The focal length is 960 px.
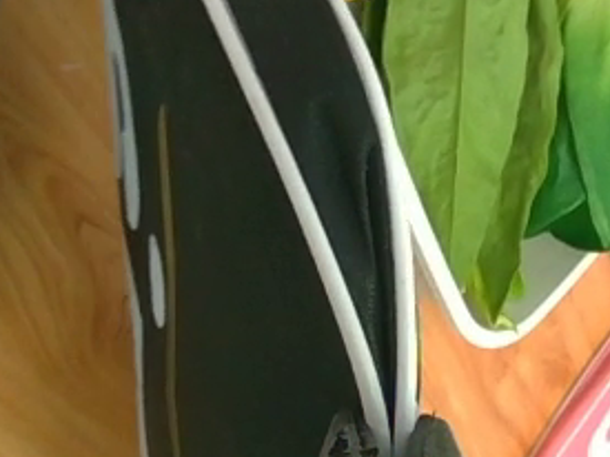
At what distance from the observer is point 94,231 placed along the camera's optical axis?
376mm

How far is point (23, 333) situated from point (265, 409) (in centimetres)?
22.2

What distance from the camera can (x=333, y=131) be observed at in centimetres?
14.5

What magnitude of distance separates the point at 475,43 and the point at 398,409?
0.990 feet

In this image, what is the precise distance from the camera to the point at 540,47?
42.4cm

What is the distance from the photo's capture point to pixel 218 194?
0.17 metres

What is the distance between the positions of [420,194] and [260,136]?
0.890ft

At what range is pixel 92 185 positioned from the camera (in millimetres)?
371

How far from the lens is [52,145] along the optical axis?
356 millimetres

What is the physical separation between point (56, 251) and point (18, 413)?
64 mm

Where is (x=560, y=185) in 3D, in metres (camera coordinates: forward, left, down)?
(0.439, -0.119, -0.020)

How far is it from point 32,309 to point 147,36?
201mm

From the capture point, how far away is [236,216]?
16.3 centimetres

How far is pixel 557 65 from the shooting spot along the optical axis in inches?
16.56

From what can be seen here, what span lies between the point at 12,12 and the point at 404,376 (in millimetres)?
246

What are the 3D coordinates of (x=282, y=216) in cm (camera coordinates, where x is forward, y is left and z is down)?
(14.8, 0.3, -0.2)

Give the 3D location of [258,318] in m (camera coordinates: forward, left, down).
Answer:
(0.163, 0.007, 0.015)

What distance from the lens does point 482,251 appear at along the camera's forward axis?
0.44 m
